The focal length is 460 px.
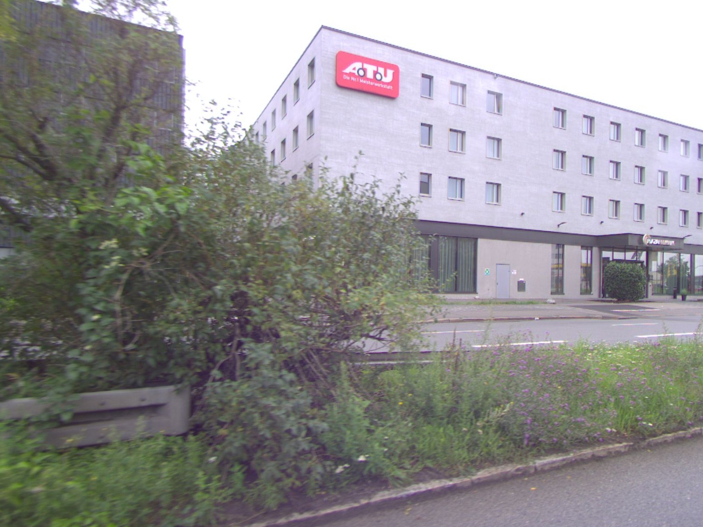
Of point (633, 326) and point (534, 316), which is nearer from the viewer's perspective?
point (633, 326)

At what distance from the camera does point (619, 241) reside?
113 feet

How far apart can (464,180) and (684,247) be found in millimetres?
25822

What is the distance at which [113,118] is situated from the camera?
3.26 m

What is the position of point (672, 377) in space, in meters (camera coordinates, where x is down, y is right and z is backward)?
(1.18, 3.48, -4.78)

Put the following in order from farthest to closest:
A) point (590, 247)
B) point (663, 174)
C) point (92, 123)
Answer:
1. point (663, 174)
2. point (590, 247)
3. point (92, 123)

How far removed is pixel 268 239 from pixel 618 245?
41.0 m

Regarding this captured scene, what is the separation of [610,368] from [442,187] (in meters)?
26.1

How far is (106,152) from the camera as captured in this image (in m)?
3.33

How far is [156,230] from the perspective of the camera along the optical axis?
286 centimetres

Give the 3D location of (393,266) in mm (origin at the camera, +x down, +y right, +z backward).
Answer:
(29, 377, -4066)

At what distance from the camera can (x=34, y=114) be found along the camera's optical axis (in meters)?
3.27

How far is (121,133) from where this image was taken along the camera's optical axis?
363 cm

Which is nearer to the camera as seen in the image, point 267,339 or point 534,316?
point 267,339

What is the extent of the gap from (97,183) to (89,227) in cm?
50

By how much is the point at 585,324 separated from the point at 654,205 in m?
30.7

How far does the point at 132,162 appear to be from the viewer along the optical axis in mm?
3123

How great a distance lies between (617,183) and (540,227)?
954cm

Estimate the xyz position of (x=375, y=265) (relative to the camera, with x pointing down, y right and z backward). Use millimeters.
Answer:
(18, 219, -4208)

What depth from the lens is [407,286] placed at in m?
4.19

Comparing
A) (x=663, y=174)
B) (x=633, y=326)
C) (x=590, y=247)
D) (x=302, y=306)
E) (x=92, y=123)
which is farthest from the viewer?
(x=663, y=174)

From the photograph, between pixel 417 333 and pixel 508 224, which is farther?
pixel 508 224

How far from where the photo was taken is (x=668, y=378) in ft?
15.7
